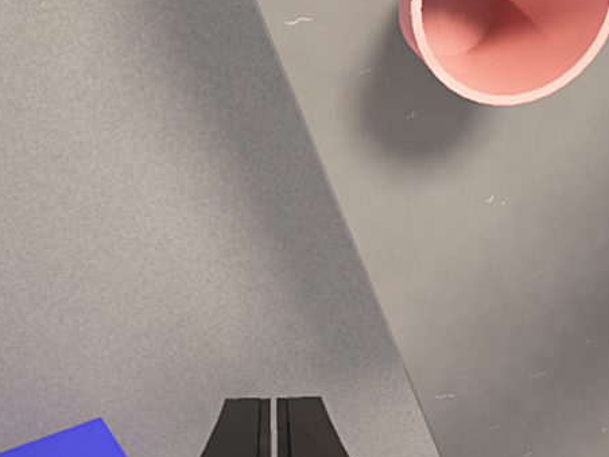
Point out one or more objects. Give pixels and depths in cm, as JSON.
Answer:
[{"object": "cup", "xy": [512, 2], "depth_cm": 24.8}]

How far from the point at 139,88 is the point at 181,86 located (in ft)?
0.263

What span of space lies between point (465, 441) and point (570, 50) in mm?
255

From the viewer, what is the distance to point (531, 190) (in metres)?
0.299

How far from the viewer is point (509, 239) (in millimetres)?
308

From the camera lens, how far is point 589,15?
195 mm

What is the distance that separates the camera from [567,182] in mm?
297

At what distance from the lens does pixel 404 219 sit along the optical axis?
11.97 inches

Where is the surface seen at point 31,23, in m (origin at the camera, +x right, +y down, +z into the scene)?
(-0.502, -0.376, 1.008)

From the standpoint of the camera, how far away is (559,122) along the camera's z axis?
0.940 feet

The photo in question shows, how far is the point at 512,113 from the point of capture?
0.285m

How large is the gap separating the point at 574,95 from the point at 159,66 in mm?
888

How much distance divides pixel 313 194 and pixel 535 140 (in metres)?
0.834

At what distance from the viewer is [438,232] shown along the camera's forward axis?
30.7 cm

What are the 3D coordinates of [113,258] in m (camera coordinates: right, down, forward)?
(-0.407, 0.064, 1.163)
